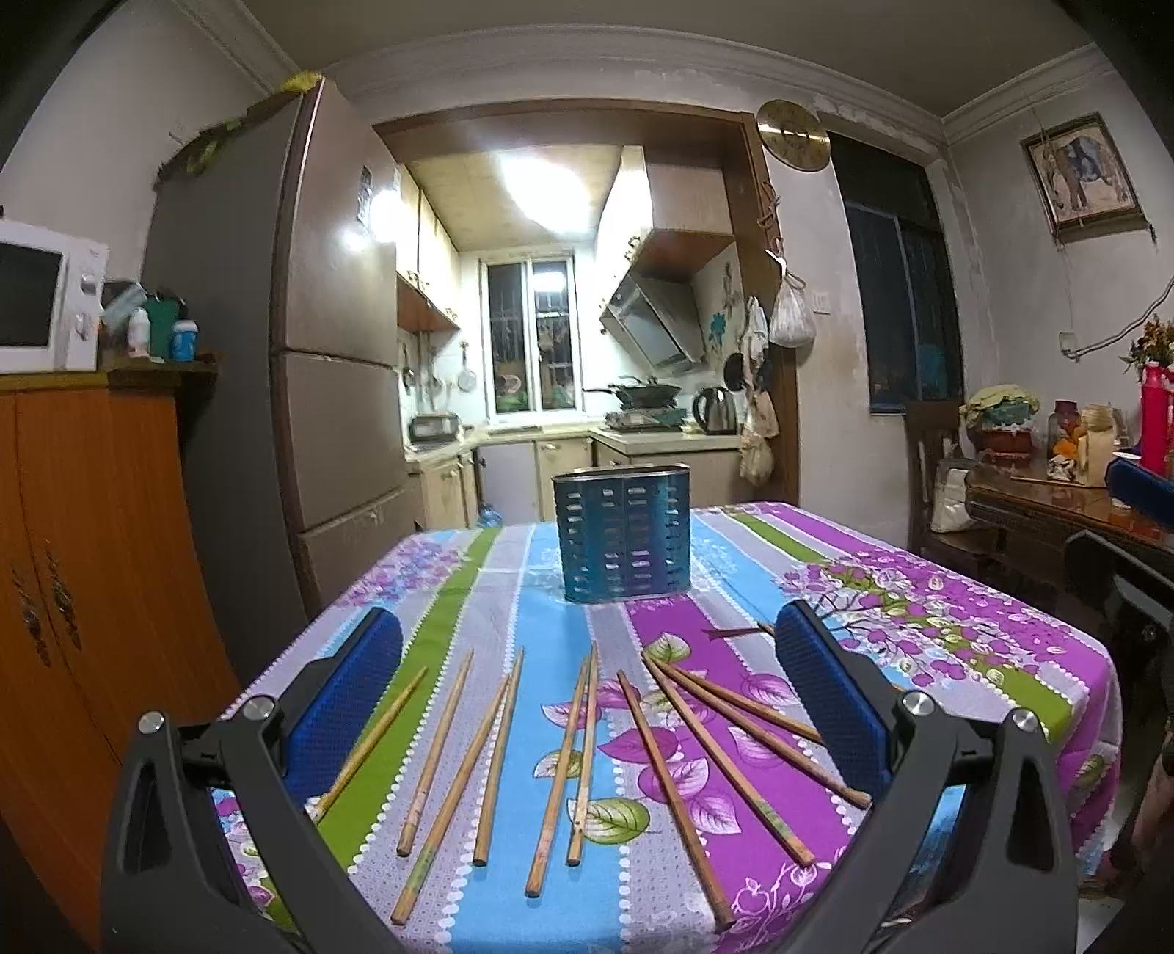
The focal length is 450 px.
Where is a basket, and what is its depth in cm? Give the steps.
Pixel: (621, 518)
Endpoints: (559, 537), (689, 528)
Size in the image = sqrt((689 - 559)^2 + (537 - 528)^2) = 130 px
Actual size ≈ 14.2 cm
Distance = focal length * actual size / size in the image = 450 * 14.2 / 130 = 49.2 cm
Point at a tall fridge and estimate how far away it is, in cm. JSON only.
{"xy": [295, 478], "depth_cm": 71.1}
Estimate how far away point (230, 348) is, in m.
0.666
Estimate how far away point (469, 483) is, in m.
2.587
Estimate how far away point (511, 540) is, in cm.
76.7
